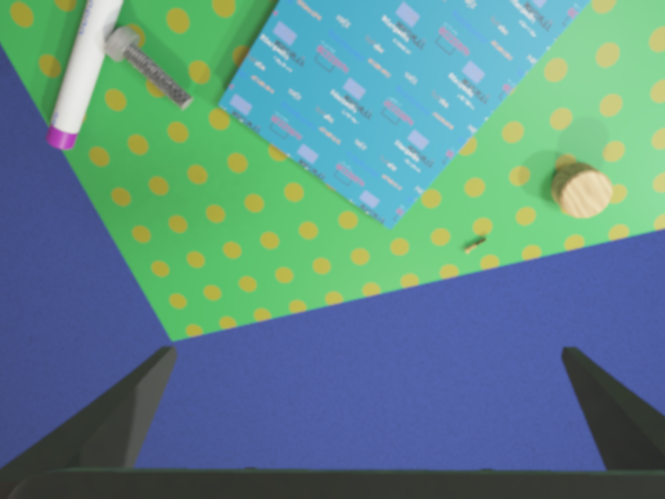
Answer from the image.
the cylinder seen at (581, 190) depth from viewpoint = 0.31 m
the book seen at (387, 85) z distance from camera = 0.30 m
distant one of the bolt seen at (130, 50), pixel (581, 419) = pixel (581, 419)
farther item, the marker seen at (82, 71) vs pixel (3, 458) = pixel (3, 458)
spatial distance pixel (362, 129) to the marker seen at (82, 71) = 0.19 m
